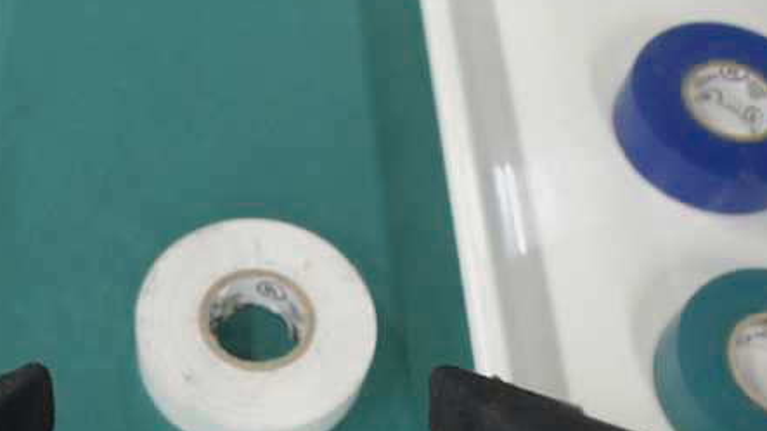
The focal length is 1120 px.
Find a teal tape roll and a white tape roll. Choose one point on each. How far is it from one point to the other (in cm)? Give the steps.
Teal tape roll: at (736, 362), depth ≈ 34.9 cm
White tape roll: at (274, 405), depth ≈ 33.3 cm
Offset across the image ≈ 14.5 cm
Depth offset = 34.9 - 33.3 = 1.6 cm
Distance = sqrt(offset across the image^2 + depth offset^2) = sqrt(14.5^2 + 1.6^2) = 14.6 cm
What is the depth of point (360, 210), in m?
0.385
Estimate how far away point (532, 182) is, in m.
0.396
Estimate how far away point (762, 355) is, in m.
0.358
